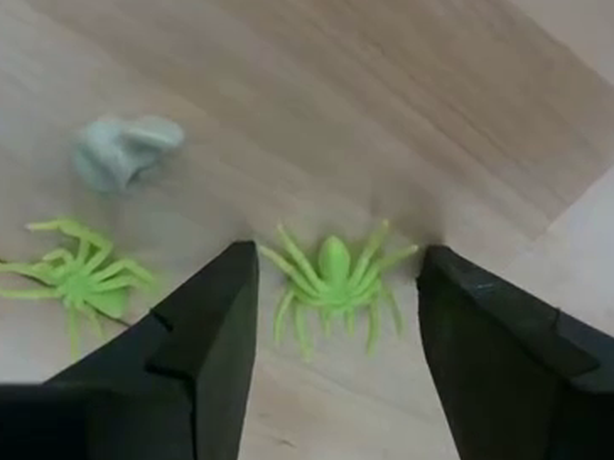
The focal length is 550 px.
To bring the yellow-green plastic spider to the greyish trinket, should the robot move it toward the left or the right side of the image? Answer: Left
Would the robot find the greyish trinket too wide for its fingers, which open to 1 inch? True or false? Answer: False
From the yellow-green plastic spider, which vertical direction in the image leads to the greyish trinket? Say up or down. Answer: Up
